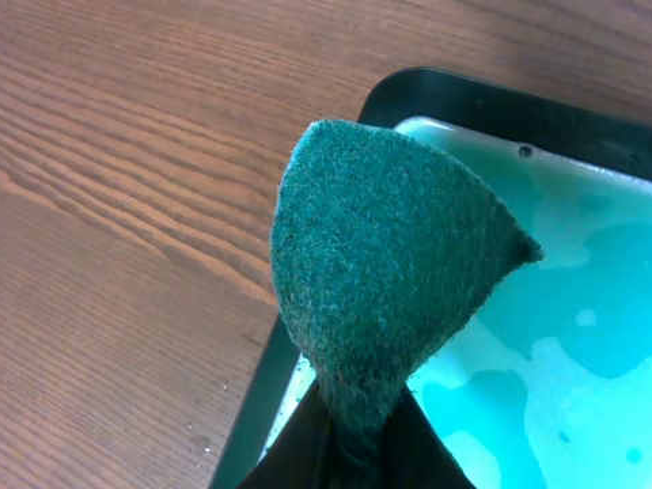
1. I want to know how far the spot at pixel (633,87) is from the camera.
approx. 21.5 cm
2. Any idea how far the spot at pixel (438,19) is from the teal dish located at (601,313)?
approx. 18.1 cm
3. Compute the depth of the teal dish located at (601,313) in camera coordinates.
approx. 19.4 cm
